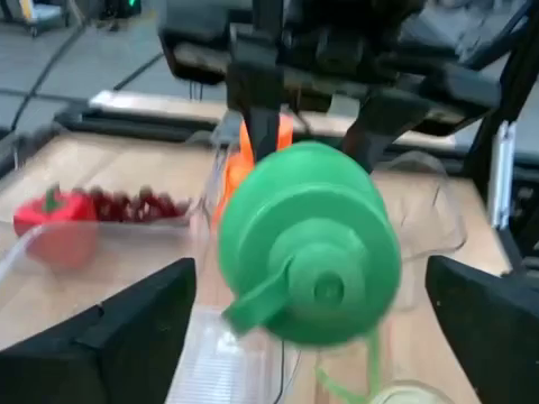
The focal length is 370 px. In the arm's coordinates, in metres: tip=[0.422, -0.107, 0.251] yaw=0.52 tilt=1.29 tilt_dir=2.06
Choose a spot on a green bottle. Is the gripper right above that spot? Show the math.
Green bottle: pixel (309, 248)
Spot straight below the gripper: (311, 268)
Error right in the image ≈ -0.001 m
Error up in the image ≈ 0.006 m
Image right, in the arm's axes = (cos(yaw), sin(yaw)) = (cos(0.52), sin(0.52)) = (0.868, 0.497)
Image up, in the arm's axes = (-sin(yaw), cos(yaw)) = (-0.497, 0.868)
Move = error right × image right + error up × image up = -0.001 × (0.868, 0.497) + 0.006 × (-0.497, 0.868) = (-0.004, 0.005) m
Goal = tip + move = (0.422, -0.107) + (-0.004, 0.005) = (0.418, -0.102) m
Distance to move = √((-0.004)² + 0.005²) = 0.006 m
Lined up (within 0.02 m)? 0.006 < 0.02, so yes
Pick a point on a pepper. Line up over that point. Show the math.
Pepper: pixel (62, 247)
Spot straight below the gripper: (311, 268)
Error right in the image ≈ -0.214 m
Error up in the image ≈ 0.193 m
Image right, in the arm's axes = (cos(yaw), sin(yaw)) = (cos(0.52), sin(0.52)) = (0.868, 0.497)
Image up, in the arm's axes = (-sin(yaw), cos(yaw)) = (-0.497, 0.868)
Move = error right × image right + error up × image up = -0.214 × (0.868, 0.497) + 0.193 × (-0.497, 0.868) = (-0.282, 0.061) m
Goal = tip + move = (0.422, -0.107) + (-0.282, 0.061) = (0.140, -0.046) m
Distance to move = √((-0.282)² + 0.061²) = 0.289 m
Lined up already (within 0.02 m)? 0.289 ≥ 0.02, so no
